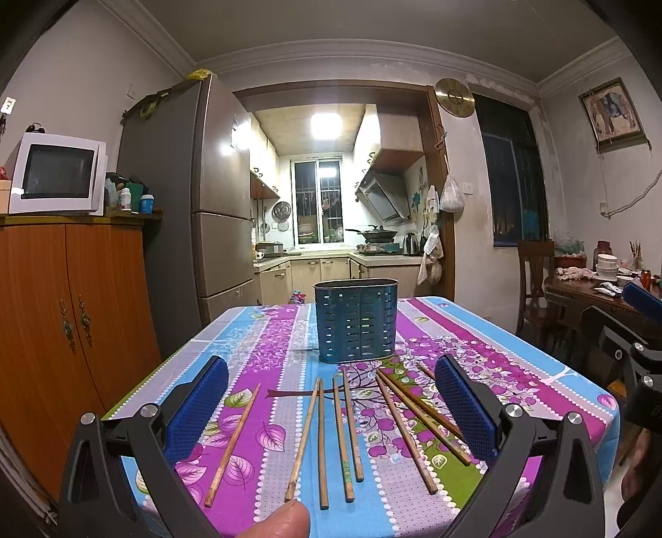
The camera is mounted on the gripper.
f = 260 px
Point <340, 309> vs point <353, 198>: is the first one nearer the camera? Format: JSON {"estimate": true}
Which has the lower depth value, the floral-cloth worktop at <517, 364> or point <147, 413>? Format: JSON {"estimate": "point <147, 413>"}
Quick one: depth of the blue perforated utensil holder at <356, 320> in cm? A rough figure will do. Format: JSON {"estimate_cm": 44}
